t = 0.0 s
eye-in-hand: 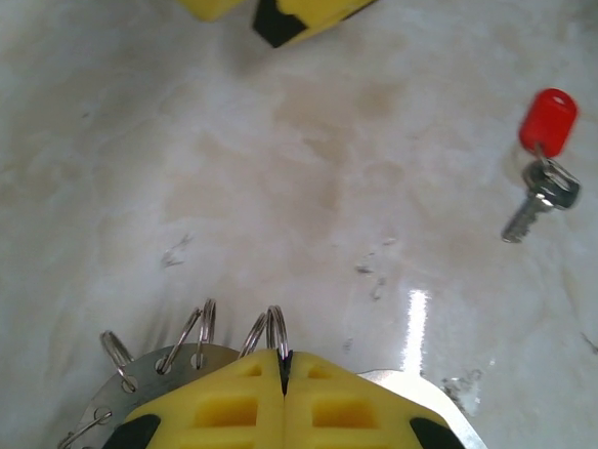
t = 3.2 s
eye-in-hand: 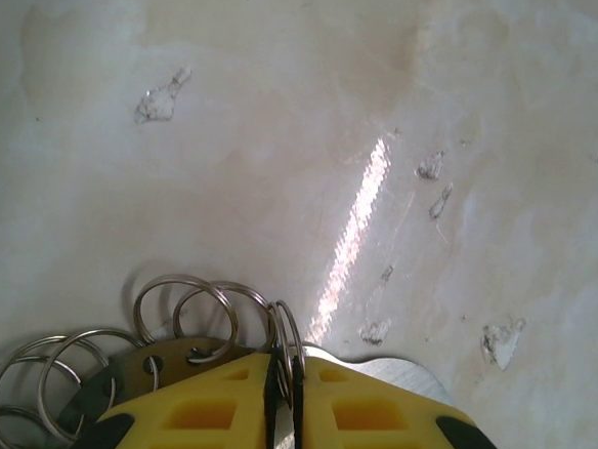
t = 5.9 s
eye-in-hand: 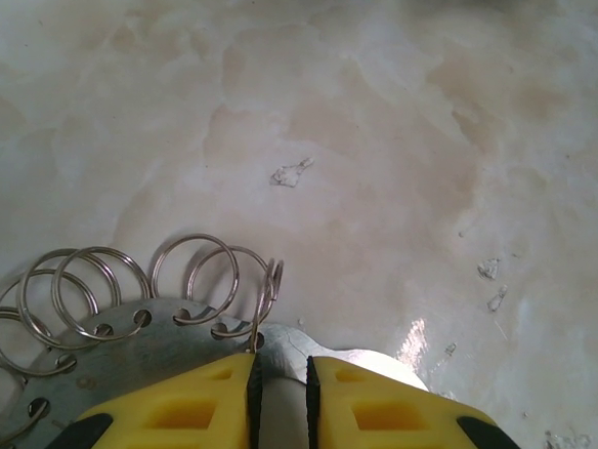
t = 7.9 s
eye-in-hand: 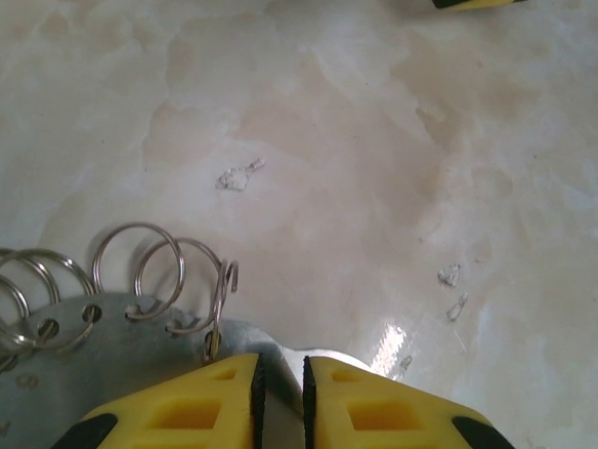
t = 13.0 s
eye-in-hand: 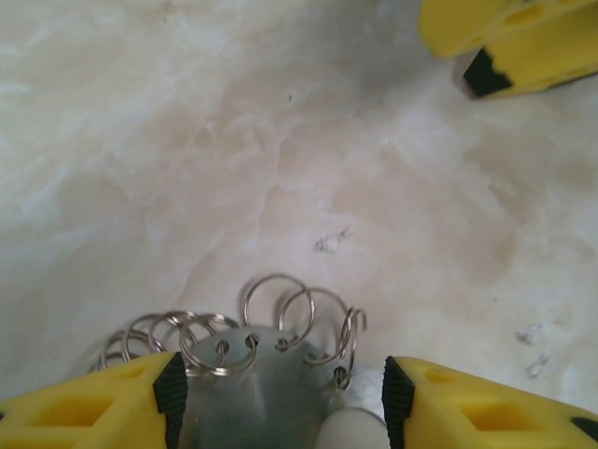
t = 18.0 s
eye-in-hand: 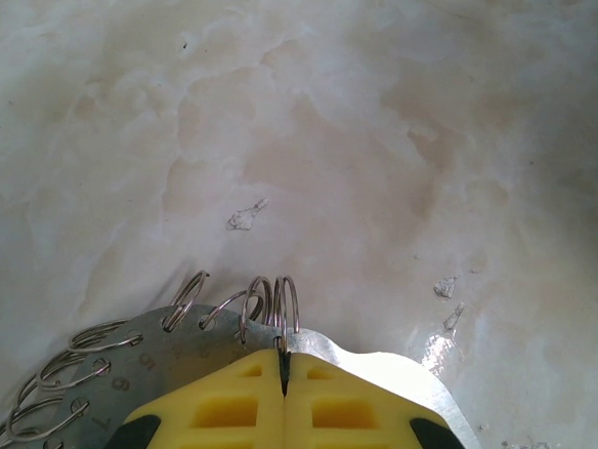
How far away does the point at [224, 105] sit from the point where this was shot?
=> 14.7 cm
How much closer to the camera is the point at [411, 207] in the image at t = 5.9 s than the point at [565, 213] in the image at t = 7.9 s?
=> 2.1 cm
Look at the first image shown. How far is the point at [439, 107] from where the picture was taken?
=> 19.9 cm
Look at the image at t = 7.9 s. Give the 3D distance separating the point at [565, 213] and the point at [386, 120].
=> 7.8 cm
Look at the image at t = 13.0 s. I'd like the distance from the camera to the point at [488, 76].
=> 18.8 cm
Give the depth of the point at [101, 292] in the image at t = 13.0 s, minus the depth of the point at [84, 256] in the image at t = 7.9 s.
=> 3.0 cm
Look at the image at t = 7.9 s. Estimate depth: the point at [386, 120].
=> 14.1 cm
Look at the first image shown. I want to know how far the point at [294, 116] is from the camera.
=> 18.2 cm
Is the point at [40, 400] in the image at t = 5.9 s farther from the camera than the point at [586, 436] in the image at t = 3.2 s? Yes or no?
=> no
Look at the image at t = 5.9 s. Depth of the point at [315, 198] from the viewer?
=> 12.4 cm
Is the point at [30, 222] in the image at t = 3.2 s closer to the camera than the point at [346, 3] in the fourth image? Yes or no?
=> yes
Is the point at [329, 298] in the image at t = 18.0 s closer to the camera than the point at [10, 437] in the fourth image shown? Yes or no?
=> no
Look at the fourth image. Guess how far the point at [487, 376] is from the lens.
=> 12.1 cm
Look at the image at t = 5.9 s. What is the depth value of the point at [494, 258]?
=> 13.6 cm
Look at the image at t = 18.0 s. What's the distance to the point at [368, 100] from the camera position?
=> 16.0 cm
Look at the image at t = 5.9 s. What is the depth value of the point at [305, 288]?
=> 11.3 cm
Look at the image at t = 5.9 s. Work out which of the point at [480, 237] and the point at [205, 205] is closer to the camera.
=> the point at [205, 205]
